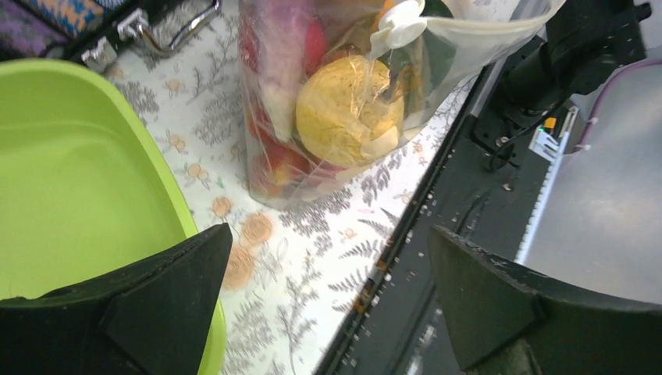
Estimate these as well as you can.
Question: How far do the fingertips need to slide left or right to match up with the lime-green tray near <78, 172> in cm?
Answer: 22.5 to the left

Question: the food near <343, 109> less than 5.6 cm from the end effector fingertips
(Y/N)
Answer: N

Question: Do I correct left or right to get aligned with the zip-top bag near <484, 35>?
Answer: right

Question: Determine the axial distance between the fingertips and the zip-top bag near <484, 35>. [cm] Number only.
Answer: 5.5

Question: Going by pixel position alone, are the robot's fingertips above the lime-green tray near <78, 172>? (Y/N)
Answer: N

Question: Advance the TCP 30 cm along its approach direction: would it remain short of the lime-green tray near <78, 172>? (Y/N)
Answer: N

